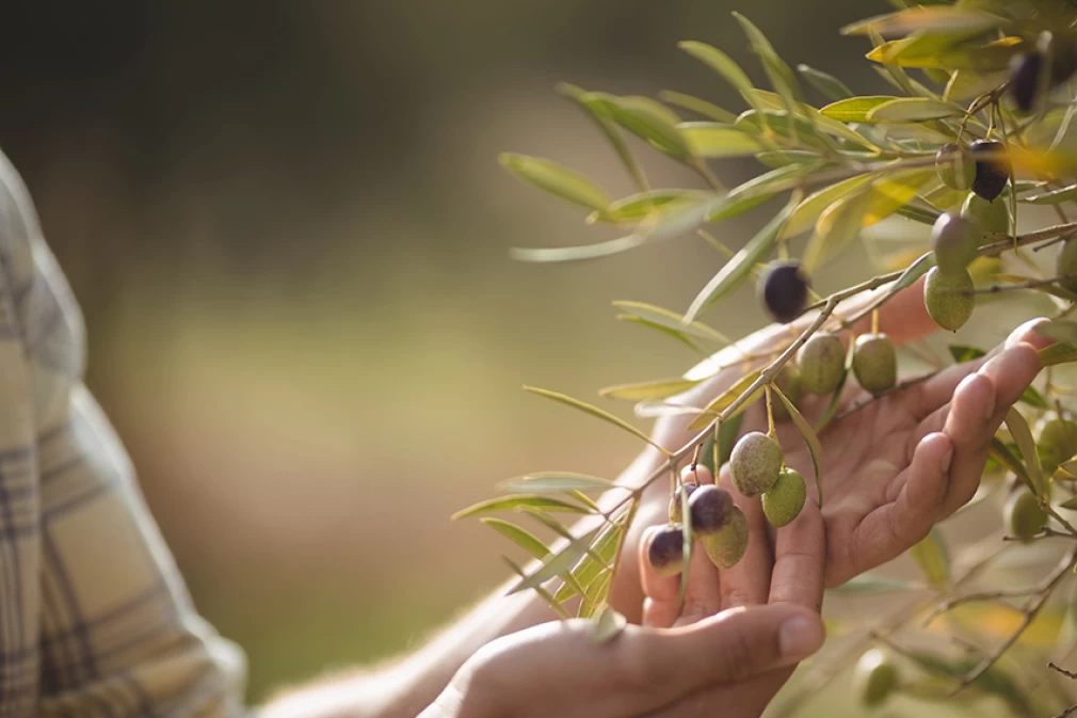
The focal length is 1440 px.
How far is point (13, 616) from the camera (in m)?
0.72
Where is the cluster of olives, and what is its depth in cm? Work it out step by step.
Location: (965, 227)
Opposite edges: (942, 326), (985, 140)
Size in the image = sqrt((985 - 942)**2 + (326 - 140)**2) = 191 px
Real size ~ 6.0 cm
Distance from the camera = focal length * real size / size in the image = 1440 * 6.0 / 191 = 45.2 cm
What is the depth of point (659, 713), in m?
0.51
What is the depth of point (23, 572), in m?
0.73
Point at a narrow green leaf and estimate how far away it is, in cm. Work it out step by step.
Location: (519, 506)
Opposite edges: (451, 515), (584, 506)
Size in the image = sqrt((584 - 451)**2 + (515 - 506)**2) = 133 px
Real size ~ 4.6 cm
Distance from the camera = focal length * real size / size in the image = 1440 * 4.6 / 133 = 49.8 cm
